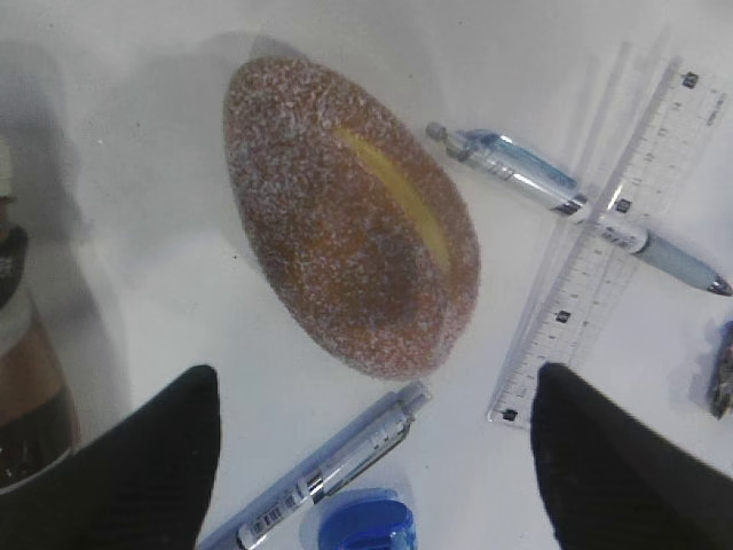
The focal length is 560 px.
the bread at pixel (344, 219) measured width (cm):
5.5
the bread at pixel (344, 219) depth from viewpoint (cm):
14.4
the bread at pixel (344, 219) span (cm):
10.5
